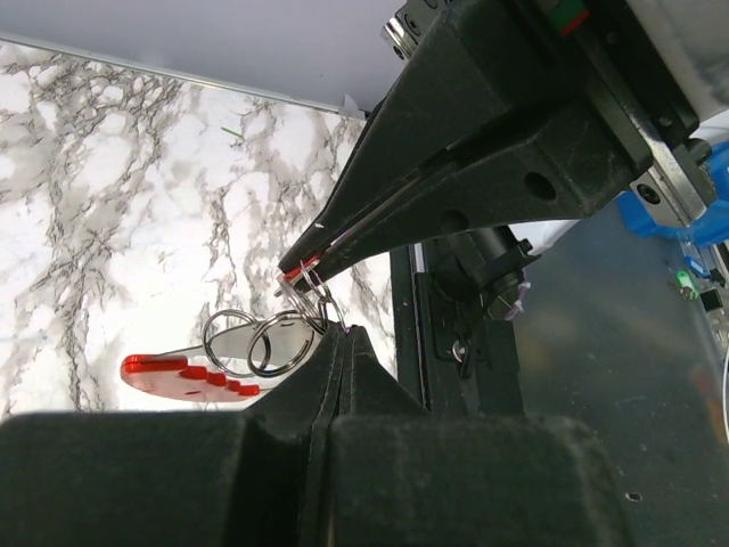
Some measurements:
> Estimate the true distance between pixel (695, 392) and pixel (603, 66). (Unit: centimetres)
The distance is about 72.6 centimetres.
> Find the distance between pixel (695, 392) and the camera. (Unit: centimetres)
Depth: 63.5 centimetres.
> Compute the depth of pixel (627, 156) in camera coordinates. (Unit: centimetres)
8.6 centimetres or so.
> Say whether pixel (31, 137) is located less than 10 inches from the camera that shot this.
no
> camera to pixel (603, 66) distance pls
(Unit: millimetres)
Roughly 84 millimetres.
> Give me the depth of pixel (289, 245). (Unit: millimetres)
About 517 millimetres from the camera.
